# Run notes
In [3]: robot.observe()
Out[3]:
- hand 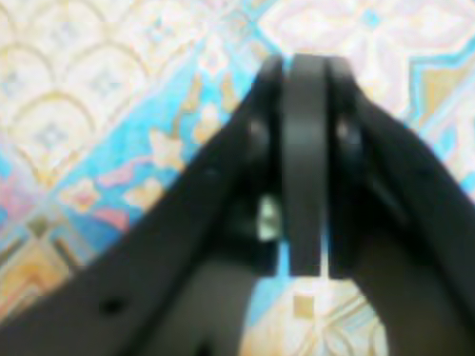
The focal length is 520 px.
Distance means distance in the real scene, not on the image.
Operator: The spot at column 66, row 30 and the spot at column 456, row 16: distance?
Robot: ~15.5 cm
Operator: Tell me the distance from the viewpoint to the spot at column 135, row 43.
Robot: ~21.1 cm
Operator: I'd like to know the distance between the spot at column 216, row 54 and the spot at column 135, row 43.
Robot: ~3.4 cm
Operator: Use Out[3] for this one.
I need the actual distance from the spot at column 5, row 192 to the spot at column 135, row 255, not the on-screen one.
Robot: ~16.2 cm
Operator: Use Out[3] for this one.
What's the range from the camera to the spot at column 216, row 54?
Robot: ~20.2 cm
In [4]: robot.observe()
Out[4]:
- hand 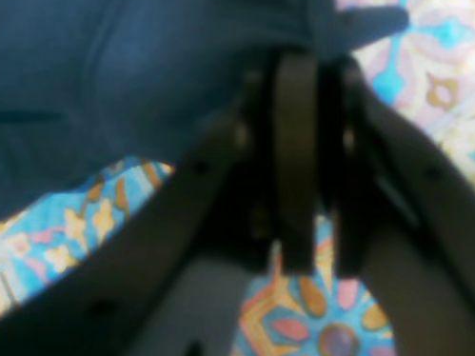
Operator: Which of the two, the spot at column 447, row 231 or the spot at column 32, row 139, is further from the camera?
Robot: The spot at column 32, row 139
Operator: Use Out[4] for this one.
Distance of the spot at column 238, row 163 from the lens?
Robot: ~9.0 cm
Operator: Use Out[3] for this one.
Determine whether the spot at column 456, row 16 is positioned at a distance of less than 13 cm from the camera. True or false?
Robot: False
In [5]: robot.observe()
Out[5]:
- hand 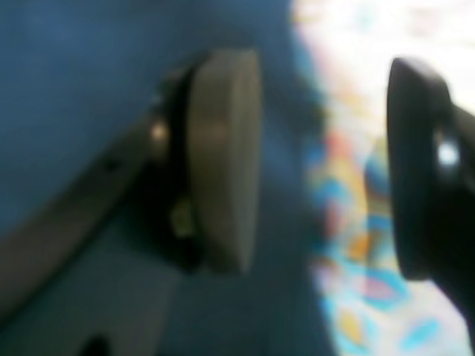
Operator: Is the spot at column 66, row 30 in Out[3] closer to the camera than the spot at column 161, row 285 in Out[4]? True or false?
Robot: False
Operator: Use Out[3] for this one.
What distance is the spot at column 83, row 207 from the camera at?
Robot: ~20.7 cm
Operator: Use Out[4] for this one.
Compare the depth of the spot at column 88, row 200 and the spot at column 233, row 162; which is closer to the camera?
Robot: The spot at column 233, row 162
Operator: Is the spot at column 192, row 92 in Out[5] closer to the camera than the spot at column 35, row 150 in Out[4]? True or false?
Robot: True
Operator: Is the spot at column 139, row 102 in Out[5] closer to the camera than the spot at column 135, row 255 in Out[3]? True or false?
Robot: False
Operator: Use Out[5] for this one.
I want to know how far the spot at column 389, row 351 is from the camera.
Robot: ~20.6 cm
